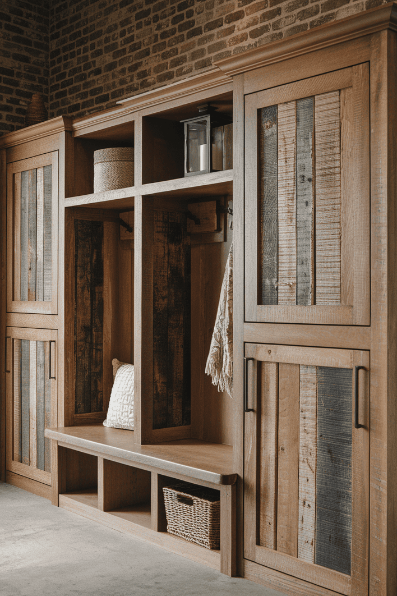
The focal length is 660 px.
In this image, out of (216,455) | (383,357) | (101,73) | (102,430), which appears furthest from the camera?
(101,73)

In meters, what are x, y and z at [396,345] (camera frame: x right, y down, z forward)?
(0.77, 0.18, 2.55)

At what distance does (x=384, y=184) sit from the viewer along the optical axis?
2517 mm

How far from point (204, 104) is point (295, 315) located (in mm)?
1335

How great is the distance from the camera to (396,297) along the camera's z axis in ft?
8.40

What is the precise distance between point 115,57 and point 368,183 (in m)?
2.96

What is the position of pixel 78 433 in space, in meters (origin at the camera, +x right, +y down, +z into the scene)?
(-0.74, 0.84, 4.07)

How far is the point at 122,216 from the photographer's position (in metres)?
4.60

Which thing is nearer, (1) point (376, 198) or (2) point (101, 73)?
(1) point (376, 198)

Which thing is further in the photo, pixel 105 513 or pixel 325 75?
pixel 105 513

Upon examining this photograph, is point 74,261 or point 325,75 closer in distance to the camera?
point 325,75

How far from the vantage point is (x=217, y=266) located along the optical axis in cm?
393

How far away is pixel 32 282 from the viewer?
4.67m

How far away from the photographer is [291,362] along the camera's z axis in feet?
9.41

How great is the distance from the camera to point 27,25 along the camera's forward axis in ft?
17.7

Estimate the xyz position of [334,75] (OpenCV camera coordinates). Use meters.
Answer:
(0.56, -0.91, 2.71)

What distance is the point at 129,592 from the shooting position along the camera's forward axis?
287cm

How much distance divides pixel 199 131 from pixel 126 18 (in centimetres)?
178

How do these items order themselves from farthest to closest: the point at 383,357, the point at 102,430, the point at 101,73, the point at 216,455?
the point at 101,73, the point at 102,430, the point at 216,455, the point at 383,357

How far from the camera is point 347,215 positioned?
8.73 feet

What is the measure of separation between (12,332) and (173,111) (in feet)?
6.98

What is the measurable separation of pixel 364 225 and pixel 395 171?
0.77 ft

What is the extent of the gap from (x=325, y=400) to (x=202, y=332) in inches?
54.0
